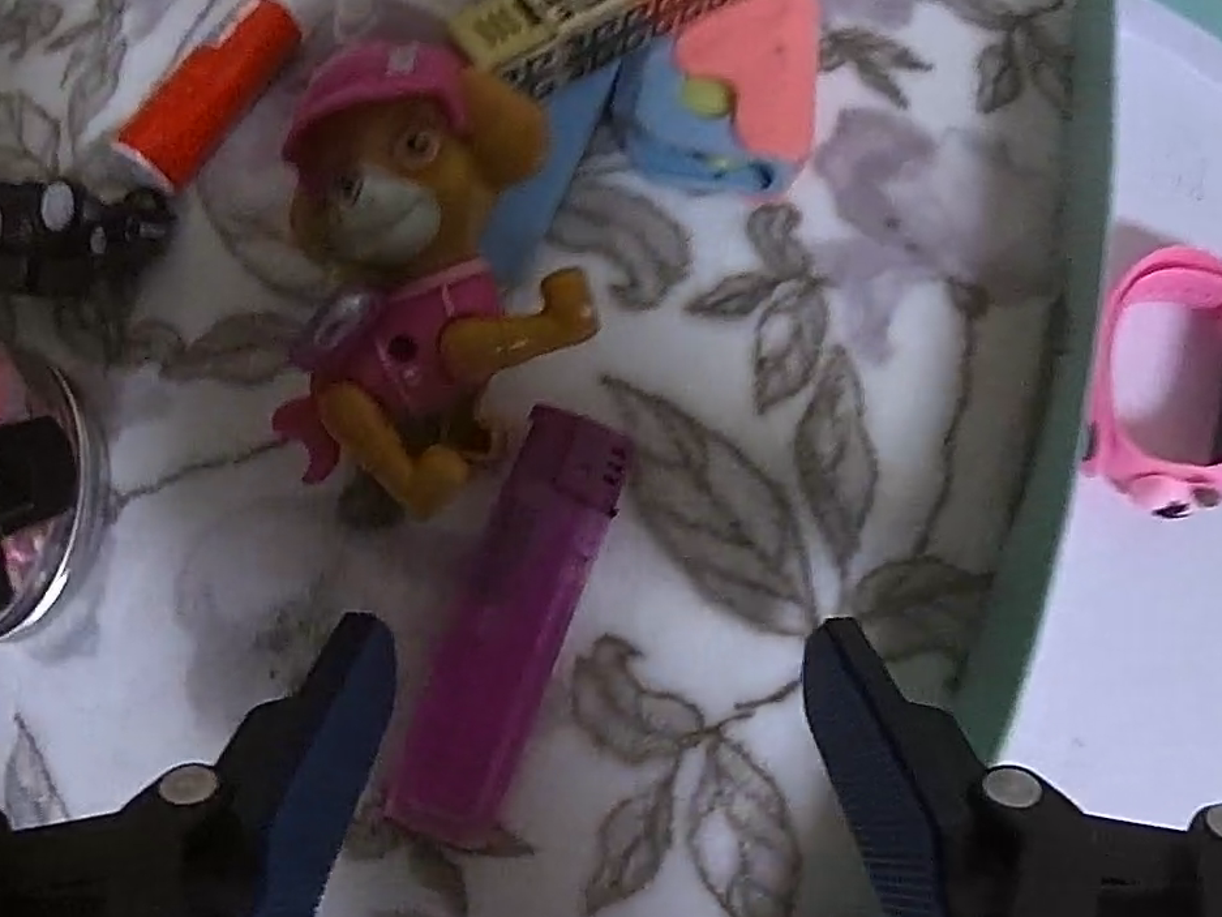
Would a gripper starting at the right edge of the image have more or less risk of hitting the pink watch than one at the left edge?
Answer:
more
In a photo editor, should I drag the purple lighter right or left to bring it horizontally closer to the pink watch?
Answer:
right
Which of the purple lighter or the pink watch has the larger y coordinate if y increases upward in the image?
Answer:
the pink watch
